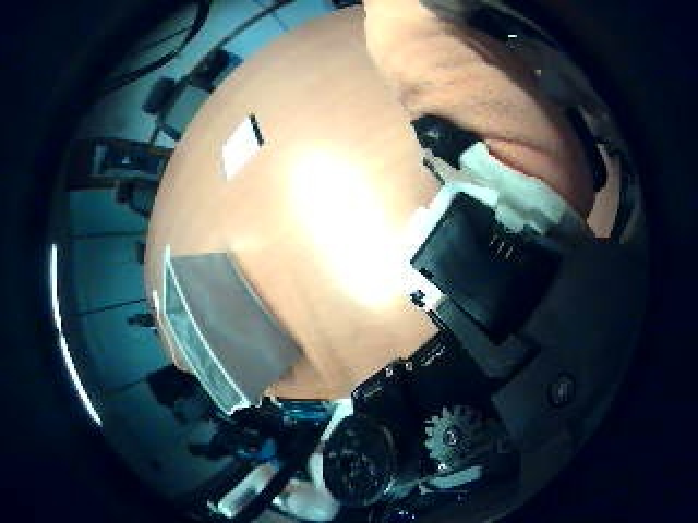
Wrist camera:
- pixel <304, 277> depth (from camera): 30.9 centimeters
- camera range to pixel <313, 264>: 30.1 centimeters
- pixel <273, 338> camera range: 30.0 centimeters
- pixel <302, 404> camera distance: 41.8 centimeters
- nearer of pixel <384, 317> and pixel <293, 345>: Pixel <384, 317>
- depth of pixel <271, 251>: 33.1 centimeters
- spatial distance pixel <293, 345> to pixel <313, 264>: 18.8 centimeters
